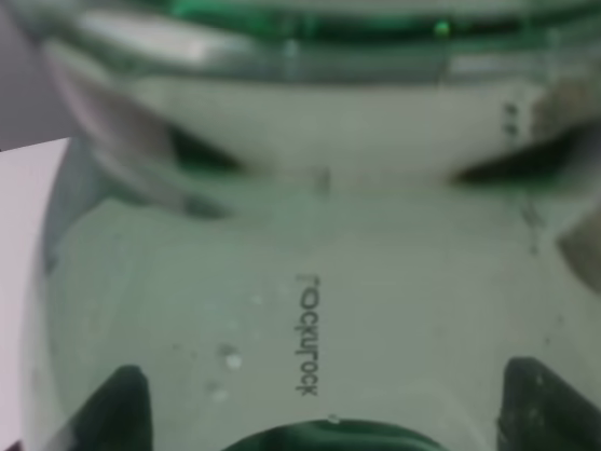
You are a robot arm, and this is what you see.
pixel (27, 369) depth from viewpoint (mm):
267
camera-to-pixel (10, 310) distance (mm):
293
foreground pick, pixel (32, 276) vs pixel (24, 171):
pixel (32, 276)
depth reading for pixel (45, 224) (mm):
331
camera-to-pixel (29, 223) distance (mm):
339
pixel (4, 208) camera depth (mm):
350
